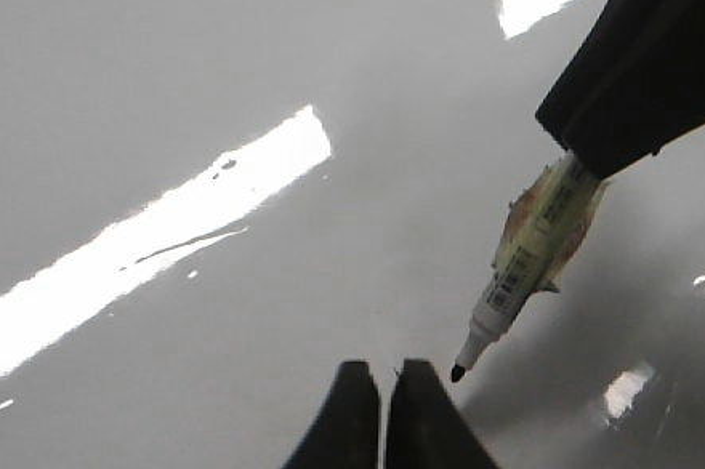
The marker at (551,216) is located 0.151 m from the end effector's fingertips.
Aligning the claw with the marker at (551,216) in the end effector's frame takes 0.056 m right and 0.024 m down.
